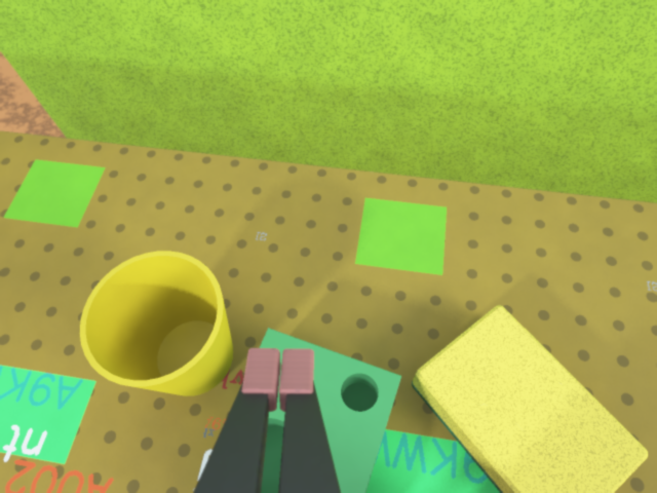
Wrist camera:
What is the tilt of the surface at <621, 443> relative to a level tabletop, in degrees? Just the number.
0
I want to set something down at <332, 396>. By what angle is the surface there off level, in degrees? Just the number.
0
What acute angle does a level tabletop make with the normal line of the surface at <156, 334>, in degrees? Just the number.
8
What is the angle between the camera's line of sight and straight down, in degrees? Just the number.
28
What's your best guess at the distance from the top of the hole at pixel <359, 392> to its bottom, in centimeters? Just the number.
2.3
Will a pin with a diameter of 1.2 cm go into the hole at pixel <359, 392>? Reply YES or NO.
YES.
